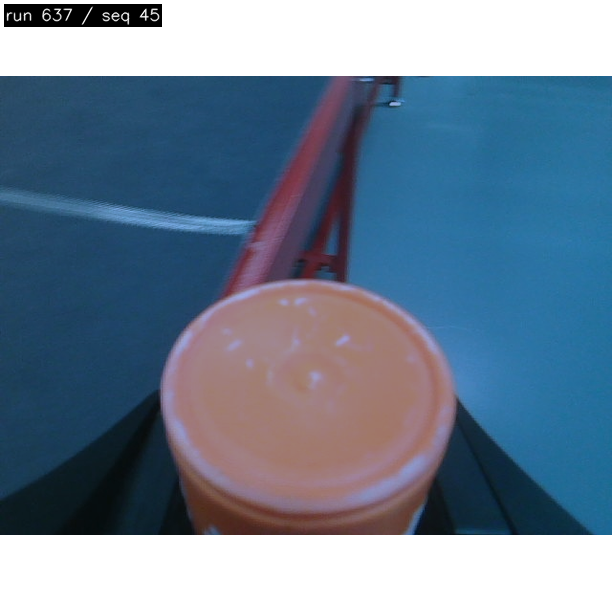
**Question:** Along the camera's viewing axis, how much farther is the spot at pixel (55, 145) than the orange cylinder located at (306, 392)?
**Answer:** The spot at pixel (55, 145) is farther by 65.0 cm.

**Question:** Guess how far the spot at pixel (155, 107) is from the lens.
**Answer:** Approximately 81.1 cm.

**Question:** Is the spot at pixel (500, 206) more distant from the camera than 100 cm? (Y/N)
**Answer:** Y

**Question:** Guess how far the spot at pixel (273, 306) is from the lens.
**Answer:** I'd say 10.1 cm.

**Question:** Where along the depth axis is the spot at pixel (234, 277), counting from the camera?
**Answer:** Close to 52.0 cm.

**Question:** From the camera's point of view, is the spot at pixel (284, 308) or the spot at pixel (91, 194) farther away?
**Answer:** The spot at pixel (91, 194) is deeper.

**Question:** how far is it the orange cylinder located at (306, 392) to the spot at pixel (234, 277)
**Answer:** I get 44.1 cm.

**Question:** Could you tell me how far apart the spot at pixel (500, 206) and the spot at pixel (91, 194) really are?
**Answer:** Approximately 190.6 cm.

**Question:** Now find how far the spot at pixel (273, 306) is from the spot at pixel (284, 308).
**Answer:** Roughly 0.2 cm.

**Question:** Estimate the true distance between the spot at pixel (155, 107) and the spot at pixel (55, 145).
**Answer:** About 17.5 cm, straight-line.

